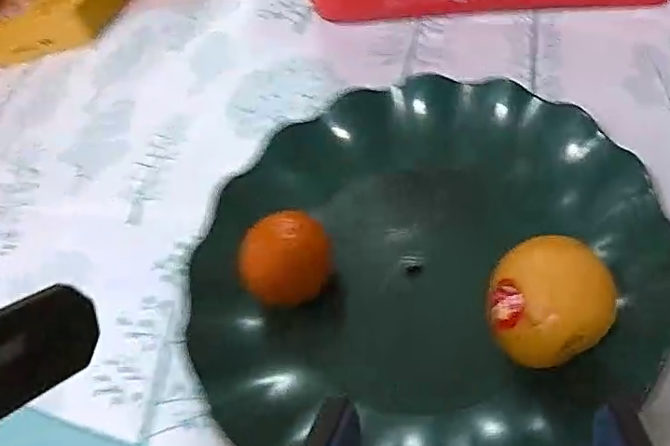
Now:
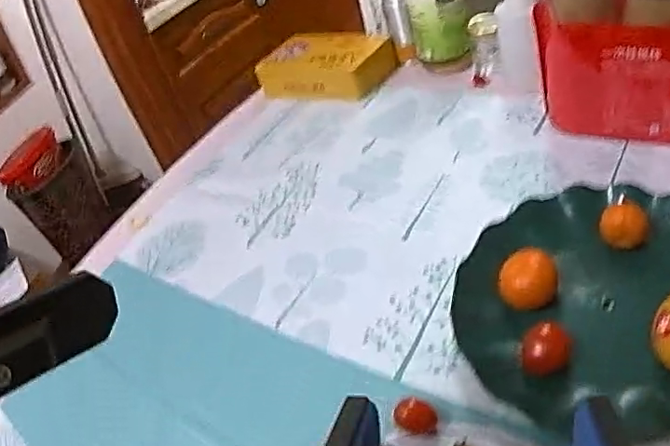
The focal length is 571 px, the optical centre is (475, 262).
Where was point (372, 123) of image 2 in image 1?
[99, 69]
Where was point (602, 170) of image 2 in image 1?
[390, 63]
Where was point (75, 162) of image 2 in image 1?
out of view
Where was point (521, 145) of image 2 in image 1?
[279, 53]
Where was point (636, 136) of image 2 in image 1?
[432, 9]
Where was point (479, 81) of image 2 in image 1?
out of view
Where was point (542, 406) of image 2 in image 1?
out of view
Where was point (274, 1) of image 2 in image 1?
out of view
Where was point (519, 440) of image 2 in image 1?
out of view
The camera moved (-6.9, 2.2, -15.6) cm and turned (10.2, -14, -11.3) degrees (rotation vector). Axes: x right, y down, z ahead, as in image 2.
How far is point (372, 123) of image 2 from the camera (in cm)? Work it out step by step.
In image 1: (99, 69)
Lens distortion: too large to triangulate
Estimated depth ≈ 66.6 cm
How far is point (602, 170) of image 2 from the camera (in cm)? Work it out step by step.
In image 1: (390, 63)
Lens distortion: too large to triangulate
Estimated depth ≈ 54.6 cm
